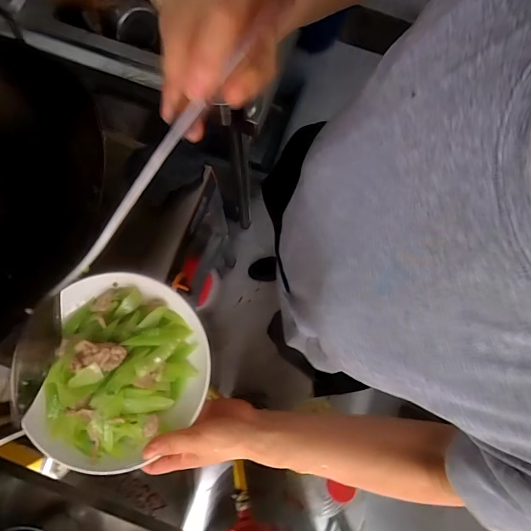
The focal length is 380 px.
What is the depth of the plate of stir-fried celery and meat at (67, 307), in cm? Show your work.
Endpoints: (113, 272), (113, 475)
Physical size ≈ 21.2 cm
Apparent size = 475 − 272 = 203 px
Distance = focal length × physical size ÷ apparent size = 380 × 21.2 ÷ 203 = 39.7 cm
